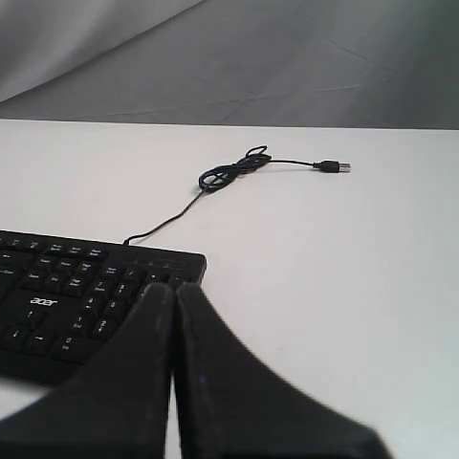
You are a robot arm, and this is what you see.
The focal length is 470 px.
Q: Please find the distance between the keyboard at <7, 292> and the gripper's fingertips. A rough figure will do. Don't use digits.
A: Twenty-nine centimetres.
